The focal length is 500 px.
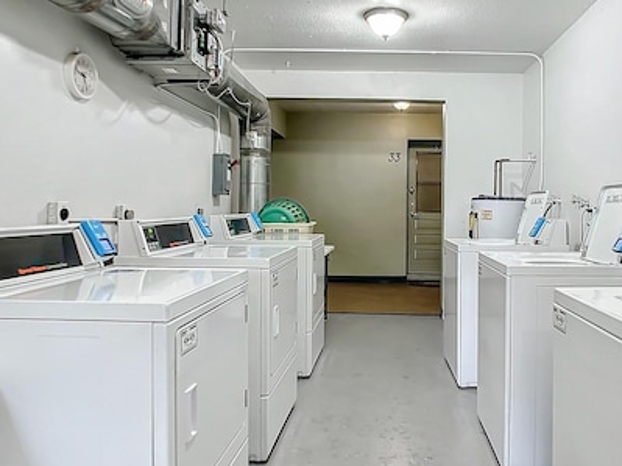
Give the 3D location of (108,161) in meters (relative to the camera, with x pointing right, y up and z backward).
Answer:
(-1.00, 0.36, -2.62)

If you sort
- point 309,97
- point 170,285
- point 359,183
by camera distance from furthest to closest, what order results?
point 359,183 > point 309,97 > point 170,285

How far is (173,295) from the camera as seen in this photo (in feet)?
4.63

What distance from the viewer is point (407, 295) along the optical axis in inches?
262

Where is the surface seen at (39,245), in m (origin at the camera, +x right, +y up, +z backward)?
(-0.92, -0.04, -1.86)

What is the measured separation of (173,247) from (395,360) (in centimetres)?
200

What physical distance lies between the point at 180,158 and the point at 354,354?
2046mm

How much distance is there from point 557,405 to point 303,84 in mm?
4100

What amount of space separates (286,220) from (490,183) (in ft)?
6.81

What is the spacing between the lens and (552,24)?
3407 millimetres

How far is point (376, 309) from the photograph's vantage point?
5795 mm

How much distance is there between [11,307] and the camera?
135cm

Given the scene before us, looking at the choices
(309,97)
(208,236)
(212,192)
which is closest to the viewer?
(208,236)

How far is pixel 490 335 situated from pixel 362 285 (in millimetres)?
5059

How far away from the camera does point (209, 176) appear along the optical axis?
407 cm

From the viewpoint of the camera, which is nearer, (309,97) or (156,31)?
(156,31)

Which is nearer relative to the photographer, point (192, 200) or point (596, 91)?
point (596, 91)

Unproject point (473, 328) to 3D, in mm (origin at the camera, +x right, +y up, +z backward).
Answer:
(1111, -647, -3313)

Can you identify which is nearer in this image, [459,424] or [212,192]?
[459,424]

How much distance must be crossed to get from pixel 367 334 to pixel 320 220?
3.15 meters

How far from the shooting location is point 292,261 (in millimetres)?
2976

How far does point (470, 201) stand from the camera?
4.81 metres

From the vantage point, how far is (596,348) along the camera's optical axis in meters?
1.19
